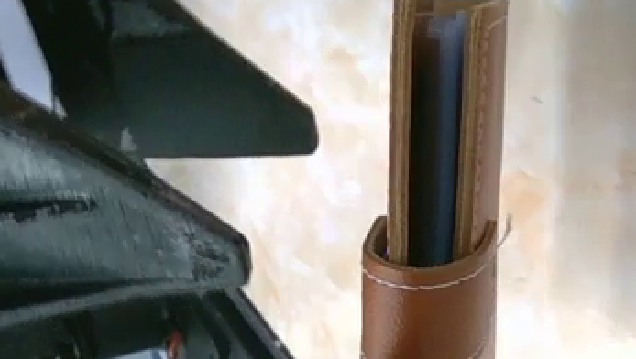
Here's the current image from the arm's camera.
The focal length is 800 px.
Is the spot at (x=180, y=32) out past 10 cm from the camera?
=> yes
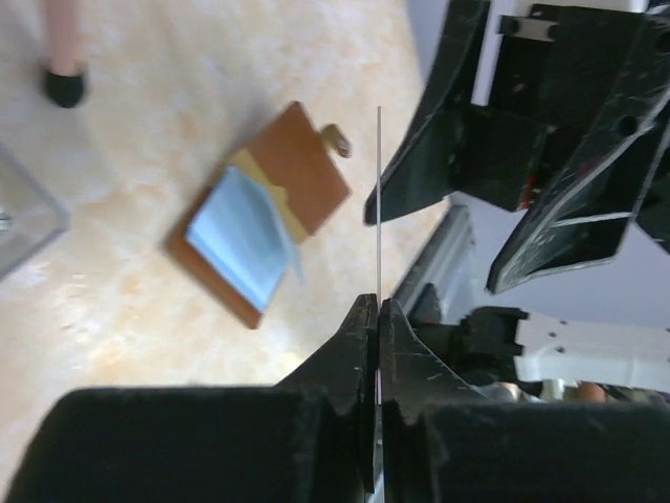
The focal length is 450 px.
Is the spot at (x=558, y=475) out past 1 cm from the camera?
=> yes
